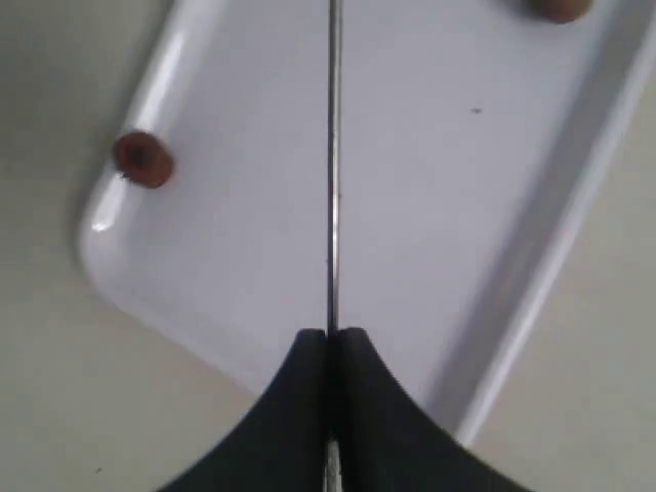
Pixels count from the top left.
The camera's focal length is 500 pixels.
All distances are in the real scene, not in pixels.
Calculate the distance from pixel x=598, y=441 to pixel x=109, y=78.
26.7 centimeters
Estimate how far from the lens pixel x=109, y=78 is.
25.2 centimeters
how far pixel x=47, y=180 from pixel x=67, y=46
6.9 centimeters
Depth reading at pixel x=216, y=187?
23.4 centimeters
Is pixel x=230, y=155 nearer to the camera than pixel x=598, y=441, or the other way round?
pixel x=598, y=441
